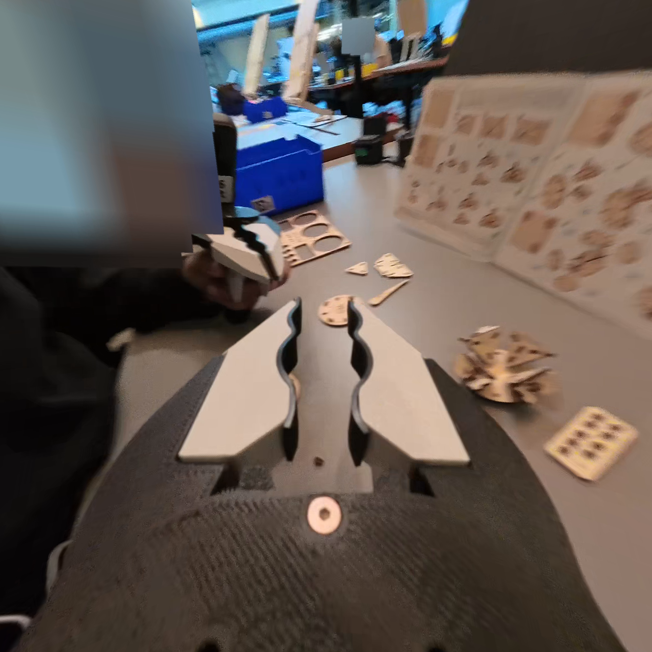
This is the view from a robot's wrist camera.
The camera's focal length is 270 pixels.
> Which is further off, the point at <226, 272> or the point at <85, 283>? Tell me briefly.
the point at <85, 283>
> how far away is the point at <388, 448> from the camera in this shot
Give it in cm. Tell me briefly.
The camera is 6.7 cm from the point at <388, 448>.
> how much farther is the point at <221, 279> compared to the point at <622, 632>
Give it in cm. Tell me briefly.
16.0 cm more distance.
